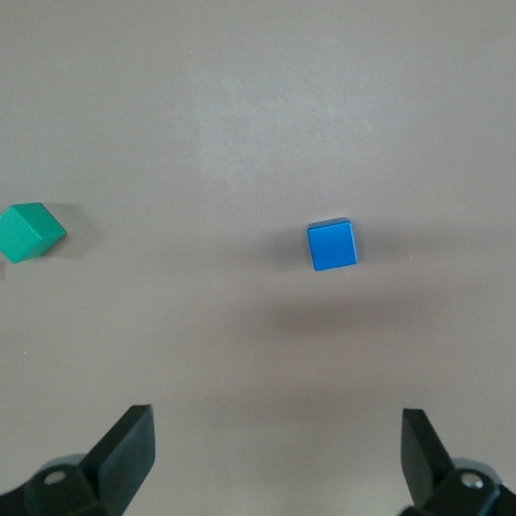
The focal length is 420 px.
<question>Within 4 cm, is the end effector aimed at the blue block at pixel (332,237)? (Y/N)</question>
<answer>N.</answer>
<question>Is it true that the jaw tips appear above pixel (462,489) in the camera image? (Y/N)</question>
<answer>Y.</answer>
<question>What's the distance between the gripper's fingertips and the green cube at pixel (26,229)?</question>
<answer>44.2 cm.</answer>
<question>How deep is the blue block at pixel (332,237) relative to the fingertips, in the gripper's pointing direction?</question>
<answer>31.4 cm.</answer>
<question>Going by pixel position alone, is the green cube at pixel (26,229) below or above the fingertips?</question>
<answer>Above.</answer>
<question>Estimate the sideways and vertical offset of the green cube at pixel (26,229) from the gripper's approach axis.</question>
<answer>Left 30.3 cm and up 6.2 cm.</answer>
